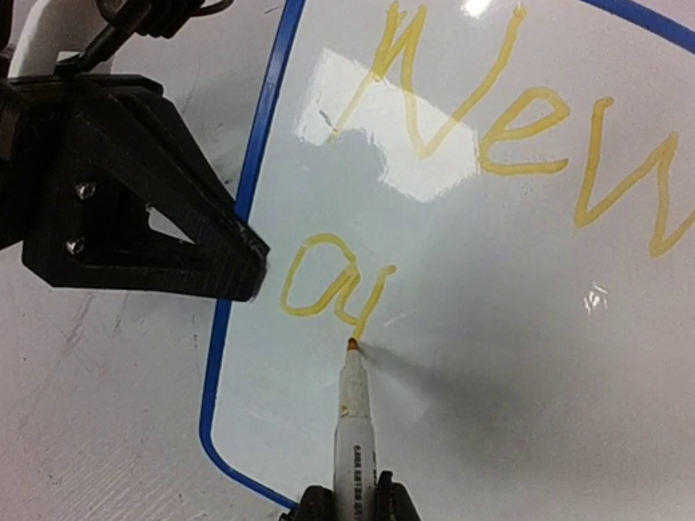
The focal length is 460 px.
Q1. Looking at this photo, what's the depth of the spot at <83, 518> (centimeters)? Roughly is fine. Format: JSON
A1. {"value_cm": 19}

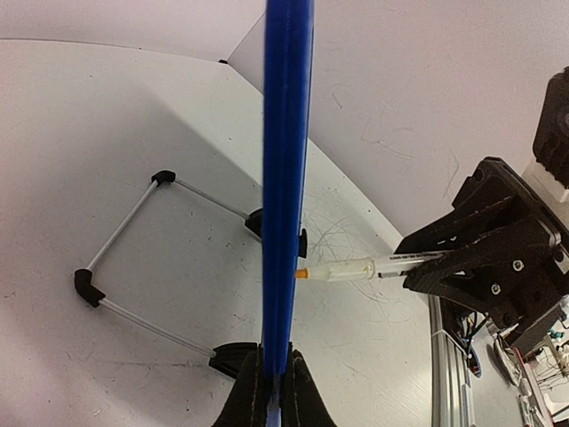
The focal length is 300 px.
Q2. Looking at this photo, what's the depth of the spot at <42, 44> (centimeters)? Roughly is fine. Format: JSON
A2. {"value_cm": 28}

